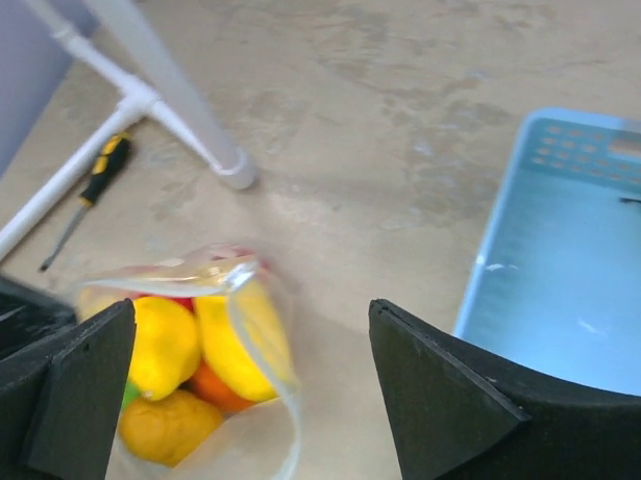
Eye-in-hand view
> For this image, determine the depth of the screwdriver at (112, 157).
around 564 mm
> I'm curious how wide the yellow fruit at (167, 427) is.
around 59 mm
